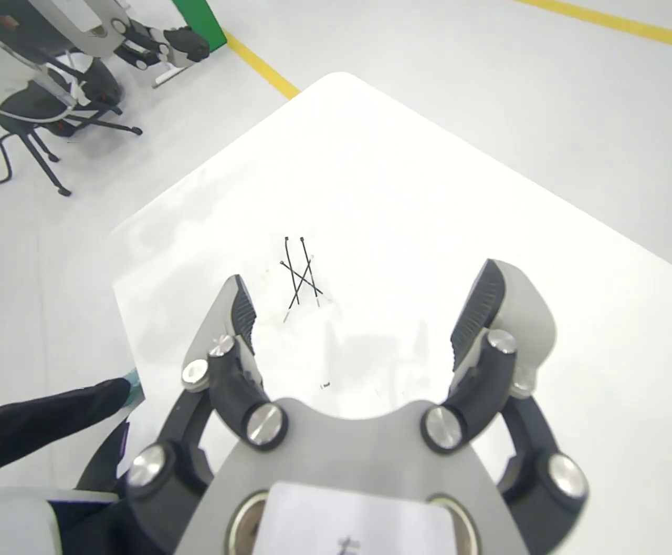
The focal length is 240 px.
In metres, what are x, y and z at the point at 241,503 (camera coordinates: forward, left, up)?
(0.047, 0.023, -0.049)

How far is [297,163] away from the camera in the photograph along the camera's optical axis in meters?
0.42

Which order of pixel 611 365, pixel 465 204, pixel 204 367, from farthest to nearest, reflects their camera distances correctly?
pixel 465 204, pixel 611 365, pixel 204 367

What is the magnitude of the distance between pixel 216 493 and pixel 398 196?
14.02 inches

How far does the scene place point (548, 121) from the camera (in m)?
1.16

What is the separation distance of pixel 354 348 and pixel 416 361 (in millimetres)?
75

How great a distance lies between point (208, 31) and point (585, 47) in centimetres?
259.7

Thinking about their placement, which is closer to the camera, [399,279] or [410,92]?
[399,279]

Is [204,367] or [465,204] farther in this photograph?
[465,204]

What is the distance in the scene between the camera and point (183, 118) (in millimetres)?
1715

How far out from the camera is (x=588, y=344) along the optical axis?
247 millimetres

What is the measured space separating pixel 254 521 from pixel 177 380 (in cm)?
36.7

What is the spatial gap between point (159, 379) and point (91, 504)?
1.299ft

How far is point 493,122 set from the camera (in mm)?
1225

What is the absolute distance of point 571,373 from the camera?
24.0 cm

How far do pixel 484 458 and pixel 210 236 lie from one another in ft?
1.55

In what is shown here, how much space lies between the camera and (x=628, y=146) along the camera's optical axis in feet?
3.38

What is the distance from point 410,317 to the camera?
29.0 cm

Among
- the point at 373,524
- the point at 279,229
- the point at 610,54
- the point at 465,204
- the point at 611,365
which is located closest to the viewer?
the point at 373,524

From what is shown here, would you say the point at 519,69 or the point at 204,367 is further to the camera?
the point at 519,69

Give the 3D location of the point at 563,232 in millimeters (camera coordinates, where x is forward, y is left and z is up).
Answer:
(293, -260, 35)

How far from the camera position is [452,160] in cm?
36.6

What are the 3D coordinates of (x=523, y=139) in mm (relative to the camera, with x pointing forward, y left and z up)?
(1155, -824, 595)
